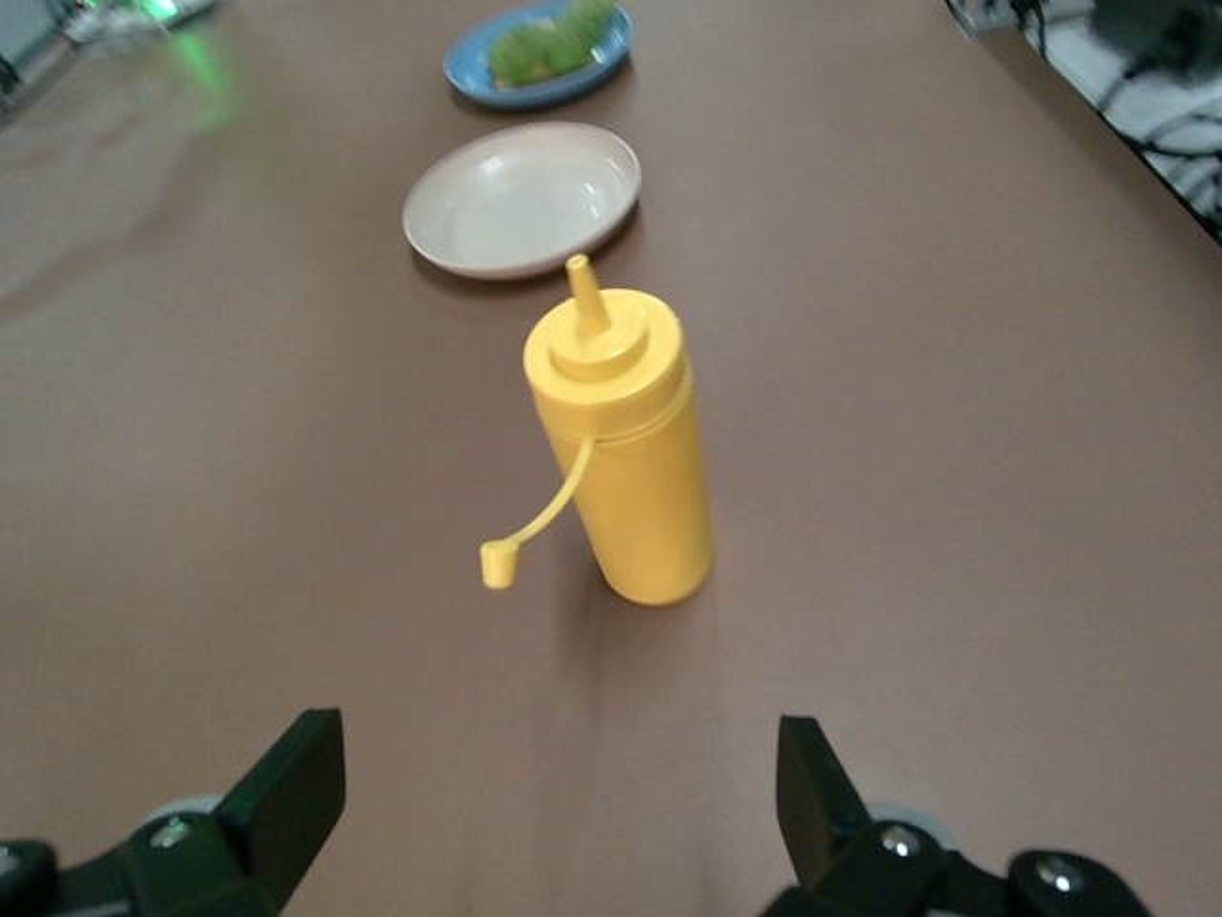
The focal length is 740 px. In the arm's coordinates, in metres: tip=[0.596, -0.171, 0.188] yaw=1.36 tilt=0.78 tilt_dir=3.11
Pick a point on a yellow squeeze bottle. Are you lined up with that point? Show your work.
Yellow squeeze bottle: at (608, 371)
Where the gripper would land if it went straight down: (671, 868)
Error right in the image ≈ 0.006 m (as if seen from straight overhead; perspective puts the point's pixel left of the landing spot)
Error up in the image ≈ 0.134 m
Image right, in the arm's axes = (cos(yaw), sin(yaw)) = (cos(1.36), sin(1.36)) = (0.209, 0.978)
Image up, in the arm's axes = (-sin(yaw), cos(yaw)) = (-0.978, 0.209)
Move = error right * image right + error up * image up = 0.006 * (0.209, 0.978) + 0.134 * (-0.978, 0.209) = (-0.130, 0.034) m
New position = tip + move = (0.596, -0.171) + (-0.130, 0.034) = (0.466, -0.137) m
Length of the move = sqrt((-0.130)^2 + 0.034^2) = 0.134 m
Lined up (within 0.02 m)? 0.134 >= 0.02, so no
